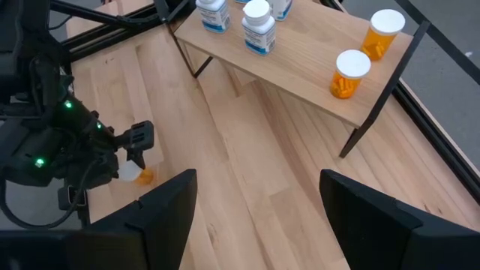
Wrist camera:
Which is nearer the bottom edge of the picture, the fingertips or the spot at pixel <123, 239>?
the spot at pixel <123, 239>
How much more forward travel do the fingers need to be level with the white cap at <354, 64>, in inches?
9.8 in
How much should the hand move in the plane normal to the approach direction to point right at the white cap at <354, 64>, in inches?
5.8 in right; 1.3 in up
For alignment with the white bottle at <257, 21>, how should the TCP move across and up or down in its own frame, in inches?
0.7 in right; 3.5 in up
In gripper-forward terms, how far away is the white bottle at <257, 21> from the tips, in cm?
31.5 cm
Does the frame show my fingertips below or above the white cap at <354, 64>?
below
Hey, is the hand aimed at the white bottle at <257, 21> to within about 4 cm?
no
